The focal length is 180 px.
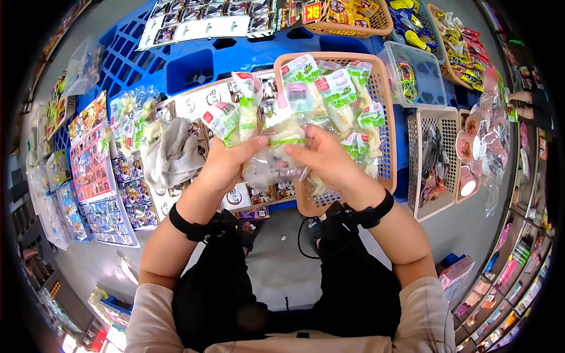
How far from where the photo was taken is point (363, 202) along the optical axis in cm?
24.2

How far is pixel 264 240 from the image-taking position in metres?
0.639

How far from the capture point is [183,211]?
0.758 feet

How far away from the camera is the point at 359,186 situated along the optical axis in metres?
0.232

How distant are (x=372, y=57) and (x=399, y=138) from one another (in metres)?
0.254

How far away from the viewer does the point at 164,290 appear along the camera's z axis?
19.2 cm

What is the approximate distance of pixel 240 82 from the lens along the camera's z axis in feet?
0.569

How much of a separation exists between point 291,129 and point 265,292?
71.7 cm

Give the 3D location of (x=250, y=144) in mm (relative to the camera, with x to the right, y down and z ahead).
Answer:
(-43, -49, 226)

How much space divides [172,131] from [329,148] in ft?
1.084

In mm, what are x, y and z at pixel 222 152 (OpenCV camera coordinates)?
(-79, -39, 222)

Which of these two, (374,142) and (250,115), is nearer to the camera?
(250,115)

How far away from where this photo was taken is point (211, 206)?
0.251 meters

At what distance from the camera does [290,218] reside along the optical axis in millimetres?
629

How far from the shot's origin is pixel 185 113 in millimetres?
371

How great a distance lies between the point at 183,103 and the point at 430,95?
0.739 m

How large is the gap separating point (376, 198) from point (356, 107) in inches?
8.89

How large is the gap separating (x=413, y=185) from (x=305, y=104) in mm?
433

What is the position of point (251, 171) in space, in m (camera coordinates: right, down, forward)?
(-0.077, -0.027, 0.427)

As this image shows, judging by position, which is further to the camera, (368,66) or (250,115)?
(368,66)
